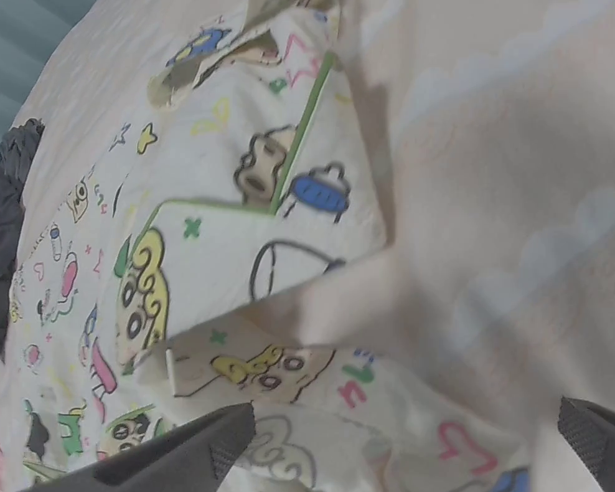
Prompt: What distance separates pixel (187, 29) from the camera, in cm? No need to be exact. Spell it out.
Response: Twenty-six centimetres

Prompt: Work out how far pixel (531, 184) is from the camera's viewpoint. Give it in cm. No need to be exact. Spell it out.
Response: Ten centimetres

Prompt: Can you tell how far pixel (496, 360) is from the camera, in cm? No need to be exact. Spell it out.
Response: Nine centimetres

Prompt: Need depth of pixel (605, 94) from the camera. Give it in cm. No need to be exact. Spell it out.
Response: Eight centimetres

